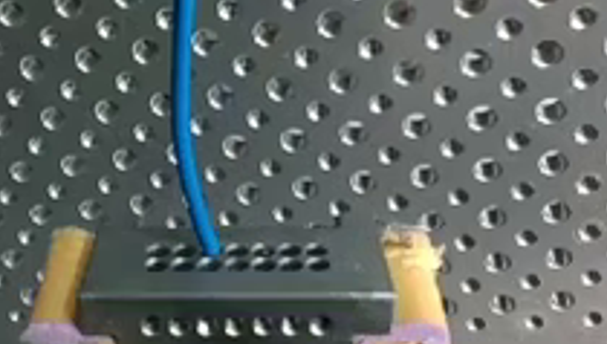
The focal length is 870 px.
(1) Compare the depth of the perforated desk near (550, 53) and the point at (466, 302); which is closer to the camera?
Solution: The perforated desk near (550, 53) sits closer.
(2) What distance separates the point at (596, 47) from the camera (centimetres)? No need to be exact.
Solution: About 26 cm.
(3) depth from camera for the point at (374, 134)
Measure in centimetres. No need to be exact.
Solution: It's 29 cm away.
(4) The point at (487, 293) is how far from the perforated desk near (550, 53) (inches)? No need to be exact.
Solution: About 4 in apart.
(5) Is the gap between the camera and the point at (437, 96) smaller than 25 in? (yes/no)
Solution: Yes.
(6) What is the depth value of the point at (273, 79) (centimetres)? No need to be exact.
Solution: It's roughly 28 cm from the lens.
